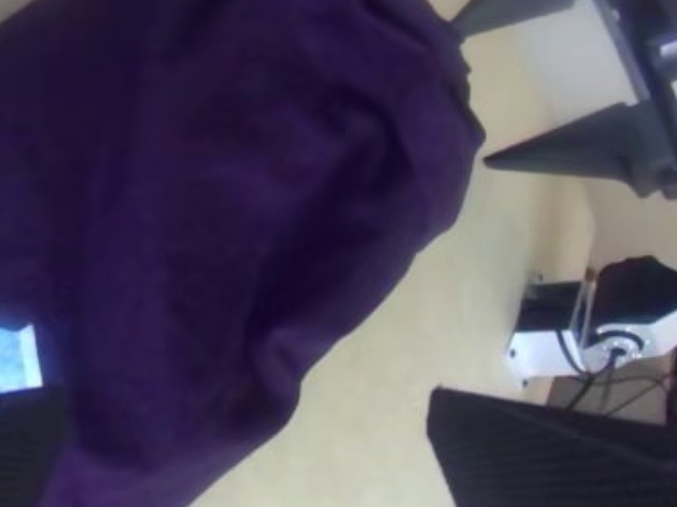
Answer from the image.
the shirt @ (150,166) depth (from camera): 195 millimeters
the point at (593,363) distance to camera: 501 millimeters
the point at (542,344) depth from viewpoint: 513 millimeters
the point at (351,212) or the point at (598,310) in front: the point at (351,212)
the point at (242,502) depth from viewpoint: 289 millimeters
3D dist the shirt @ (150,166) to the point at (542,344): 415 millimeters
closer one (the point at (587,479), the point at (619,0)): the point at (587,479)
